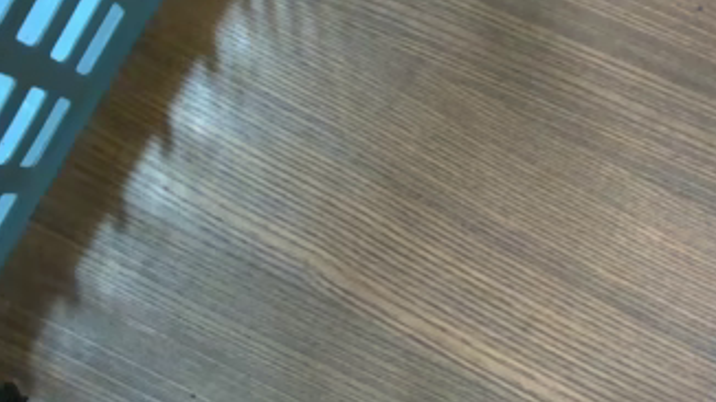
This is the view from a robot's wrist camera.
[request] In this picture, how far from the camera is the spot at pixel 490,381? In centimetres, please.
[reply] About 27.9 cm.
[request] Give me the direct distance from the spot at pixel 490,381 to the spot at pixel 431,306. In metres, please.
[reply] ~0.037 m
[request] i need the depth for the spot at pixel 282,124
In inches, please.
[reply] It's roughly 11.5 in from the lens.
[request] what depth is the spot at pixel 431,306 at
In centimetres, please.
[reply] Its depth is about 28.3 cm.
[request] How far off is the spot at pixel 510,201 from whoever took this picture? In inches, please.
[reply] Its depth is about 11.2 in.
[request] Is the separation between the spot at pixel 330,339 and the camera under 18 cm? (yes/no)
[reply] No
